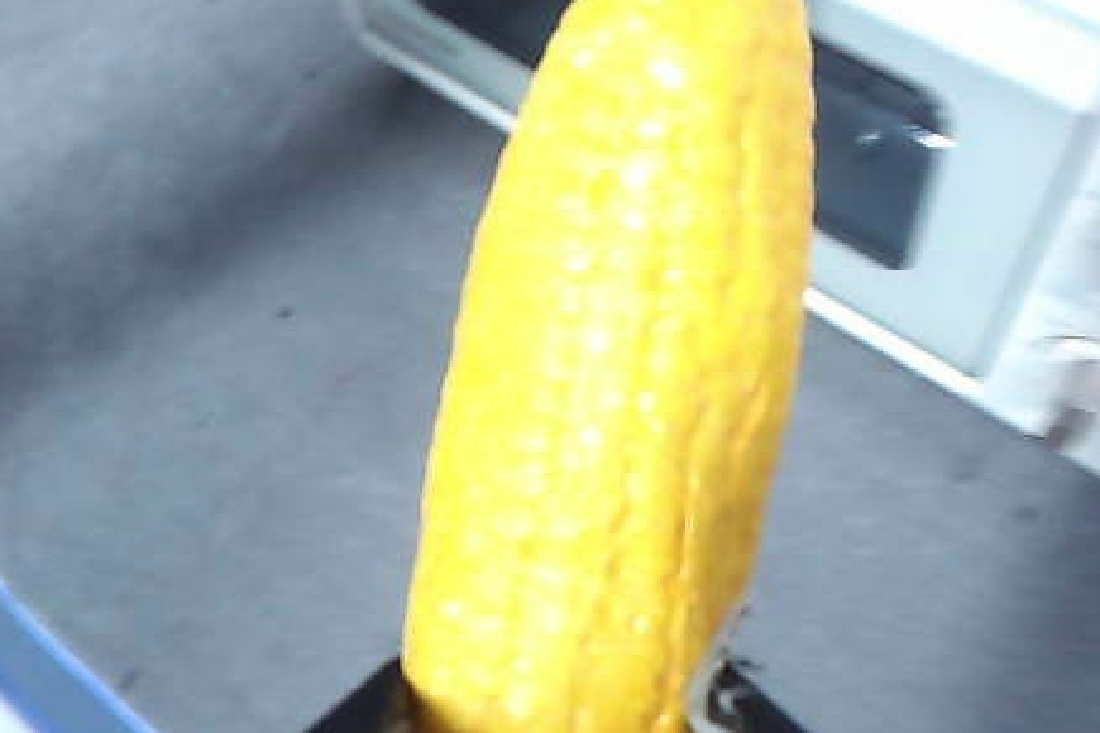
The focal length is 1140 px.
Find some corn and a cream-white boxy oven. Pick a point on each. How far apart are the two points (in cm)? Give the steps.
Corn: at (620, 382), depth ≈ 10.7 cm
Cream-white boxy oven: at (1081, 74), depth ≈ 25.2 cm
Gap in the image plane ≈ 13.5 cm
Depth gap = 25.2 - 10.7 = 14.5 cm
Straight-line distance = sqrt(gap in the image plane^2 + depth gap^2) = sqrt(13.5^2 + 14.5^2) = 19.8 cm
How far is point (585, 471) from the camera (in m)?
0.108
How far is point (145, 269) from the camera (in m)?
0.497
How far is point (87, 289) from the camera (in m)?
0.496
